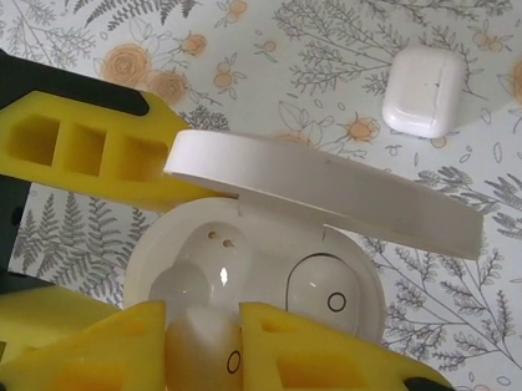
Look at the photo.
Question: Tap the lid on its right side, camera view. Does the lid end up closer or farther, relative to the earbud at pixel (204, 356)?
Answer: closer

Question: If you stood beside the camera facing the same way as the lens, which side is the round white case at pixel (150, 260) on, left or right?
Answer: left

